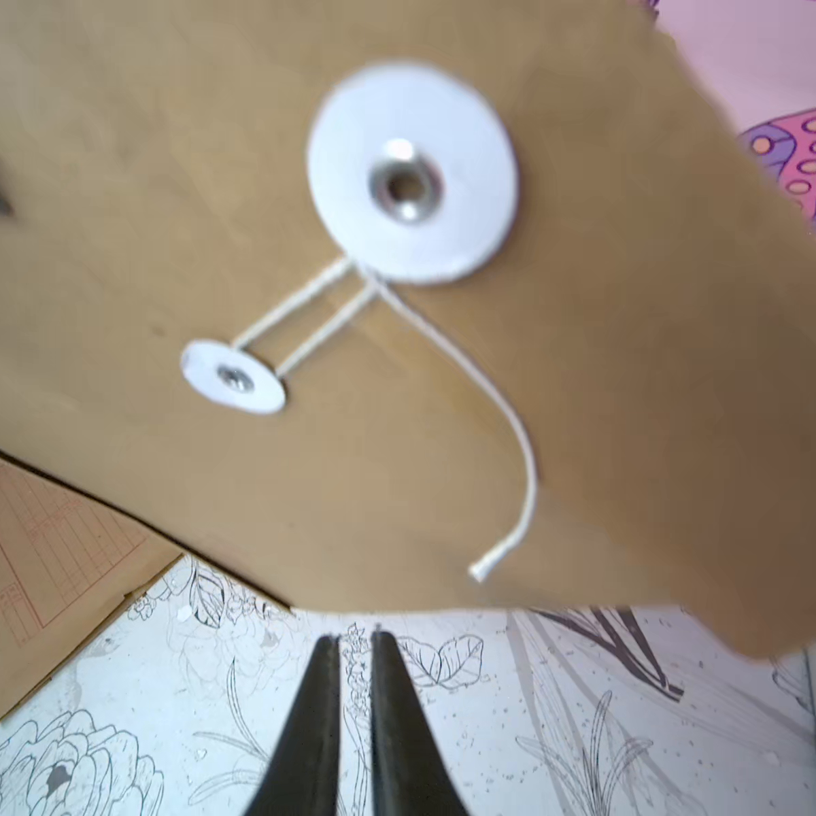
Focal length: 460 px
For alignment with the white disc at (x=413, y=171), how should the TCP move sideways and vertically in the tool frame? Right by 7 mm and up by 86 mm
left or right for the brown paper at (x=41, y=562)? Left
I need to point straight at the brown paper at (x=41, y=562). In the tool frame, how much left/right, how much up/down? Left by 268 mm and down by 201 mm
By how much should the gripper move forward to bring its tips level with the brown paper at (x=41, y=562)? 226 mm
